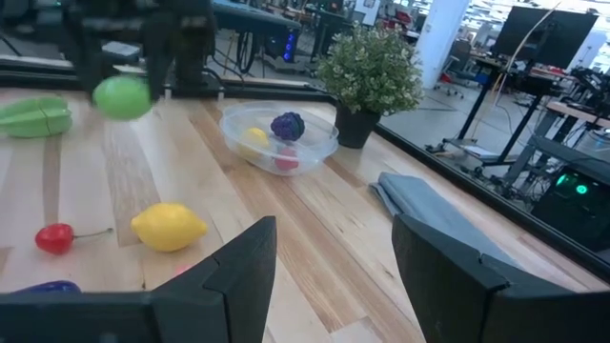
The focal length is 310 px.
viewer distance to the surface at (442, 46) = 4.03 m
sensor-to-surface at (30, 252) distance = 0.25 m
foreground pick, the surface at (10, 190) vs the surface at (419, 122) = the surface at (10, 190)
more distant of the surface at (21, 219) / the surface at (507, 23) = the surface at (507, 23)
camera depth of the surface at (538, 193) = 2.76 m
